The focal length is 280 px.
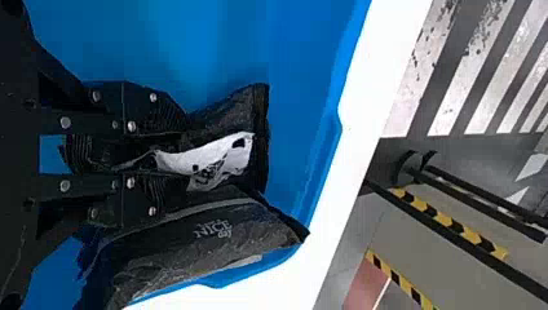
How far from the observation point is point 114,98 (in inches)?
5.10

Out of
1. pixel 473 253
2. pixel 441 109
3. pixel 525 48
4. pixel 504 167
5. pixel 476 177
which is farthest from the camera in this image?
pixel 504 167

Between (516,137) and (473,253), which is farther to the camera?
(516,137)

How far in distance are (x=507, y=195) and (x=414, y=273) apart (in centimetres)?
356.8

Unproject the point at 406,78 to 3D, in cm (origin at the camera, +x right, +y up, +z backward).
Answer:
(77.1, 44.3, -162.3)

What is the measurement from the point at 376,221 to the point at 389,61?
218.3 cm

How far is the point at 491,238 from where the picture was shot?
1.832 metres

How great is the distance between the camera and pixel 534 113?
3347 mm

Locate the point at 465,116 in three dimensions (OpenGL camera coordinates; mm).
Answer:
(1604, 311, -2321)

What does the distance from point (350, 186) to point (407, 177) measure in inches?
80.71

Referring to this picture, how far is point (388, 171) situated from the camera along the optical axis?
199.2 cm

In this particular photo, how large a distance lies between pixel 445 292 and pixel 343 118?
2331 mm

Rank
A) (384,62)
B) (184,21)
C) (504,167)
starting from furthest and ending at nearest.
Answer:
(504,167)
(384,62)
(184,21)

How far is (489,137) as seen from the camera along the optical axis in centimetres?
287.0

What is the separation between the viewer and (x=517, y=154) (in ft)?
12.399

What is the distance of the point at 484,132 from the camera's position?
2.704 meters

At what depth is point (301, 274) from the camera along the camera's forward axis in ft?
1.255

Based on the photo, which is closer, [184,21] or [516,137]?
[184,21]

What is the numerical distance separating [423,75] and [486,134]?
1655 millimetres

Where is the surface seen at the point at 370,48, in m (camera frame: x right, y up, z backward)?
(0.091, 0.101, -0.265)

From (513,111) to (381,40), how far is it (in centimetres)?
361.4

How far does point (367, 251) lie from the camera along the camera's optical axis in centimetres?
241.3

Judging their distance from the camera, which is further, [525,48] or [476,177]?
[476,177]
